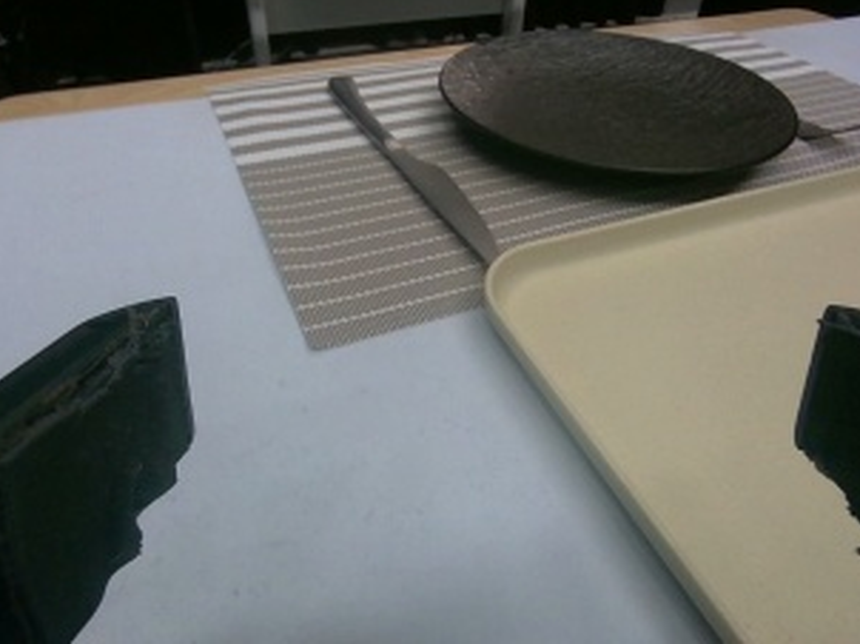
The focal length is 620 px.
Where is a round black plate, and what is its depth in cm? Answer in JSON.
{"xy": [610, 101], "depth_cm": 39.3}
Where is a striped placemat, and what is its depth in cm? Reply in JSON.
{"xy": [380, 269], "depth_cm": 26.6}
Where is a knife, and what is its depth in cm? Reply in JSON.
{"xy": [428, 180], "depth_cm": 31.9}
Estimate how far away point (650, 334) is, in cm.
23.6
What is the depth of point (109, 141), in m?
0.349
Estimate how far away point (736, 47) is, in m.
0.510
